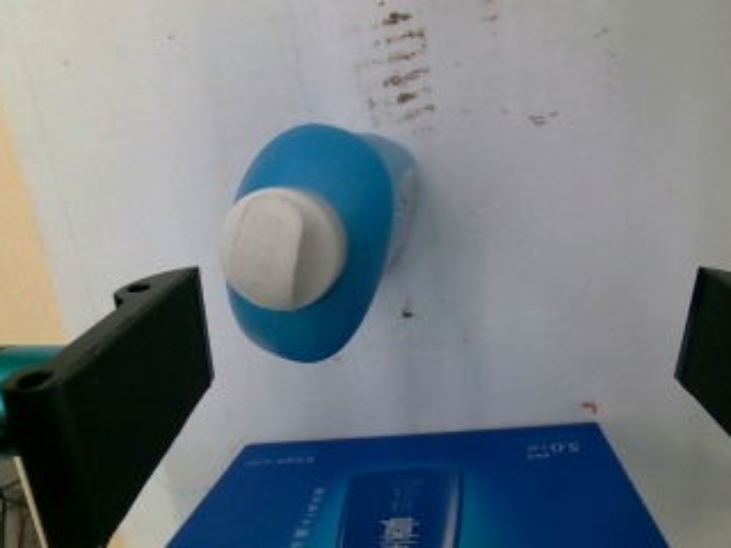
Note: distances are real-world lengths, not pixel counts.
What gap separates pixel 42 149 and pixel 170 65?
0.351 feet

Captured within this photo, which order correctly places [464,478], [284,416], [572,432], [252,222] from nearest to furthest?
[252,222] → [464,478] → [572,432] → [284,416]

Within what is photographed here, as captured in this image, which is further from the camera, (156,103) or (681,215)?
(156,103)

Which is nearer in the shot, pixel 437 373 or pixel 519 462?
pixel 519 462

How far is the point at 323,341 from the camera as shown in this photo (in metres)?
0.167

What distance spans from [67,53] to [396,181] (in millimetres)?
268

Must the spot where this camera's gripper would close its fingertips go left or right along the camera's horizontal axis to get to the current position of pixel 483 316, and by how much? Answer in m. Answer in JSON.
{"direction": "right", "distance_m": 0.059}

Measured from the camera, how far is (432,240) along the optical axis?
0.315 meters

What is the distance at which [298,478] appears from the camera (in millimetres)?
311

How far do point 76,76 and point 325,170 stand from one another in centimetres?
27.0

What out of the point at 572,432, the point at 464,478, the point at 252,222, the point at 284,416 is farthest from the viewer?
the point at 284,416

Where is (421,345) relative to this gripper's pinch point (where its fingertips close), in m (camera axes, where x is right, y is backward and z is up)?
(0.020, -0.217, -0.040)

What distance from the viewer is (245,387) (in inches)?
14.00

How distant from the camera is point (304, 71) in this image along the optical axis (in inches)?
12.06

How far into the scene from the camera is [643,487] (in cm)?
32.4

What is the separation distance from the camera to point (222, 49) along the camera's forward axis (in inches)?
12.25

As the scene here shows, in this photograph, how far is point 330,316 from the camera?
0.157 m

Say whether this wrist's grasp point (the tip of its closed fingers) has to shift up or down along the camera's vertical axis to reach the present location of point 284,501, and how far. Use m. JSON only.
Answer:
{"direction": "down", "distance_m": 0.124}

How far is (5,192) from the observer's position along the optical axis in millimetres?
364

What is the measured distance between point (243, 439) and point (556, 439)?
0.712ft

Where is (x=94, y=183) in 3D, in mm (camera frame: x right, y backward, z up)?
(-180, -342, 60)

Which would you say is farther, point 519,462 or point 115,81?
point 115,81

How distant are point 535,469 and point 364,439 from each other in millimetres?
118

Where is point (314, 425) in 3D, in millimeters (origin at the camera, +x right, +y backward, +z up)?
(-36, -353, -107)

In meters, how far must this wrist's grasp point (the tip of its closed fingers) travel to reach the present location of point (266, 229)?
0.046

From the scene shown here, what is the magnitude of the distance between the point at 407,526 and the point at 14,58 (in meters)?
0.373

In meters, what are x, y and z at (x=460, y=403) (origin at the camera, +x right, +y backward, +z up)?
(0.065, -0.333, -0.088)
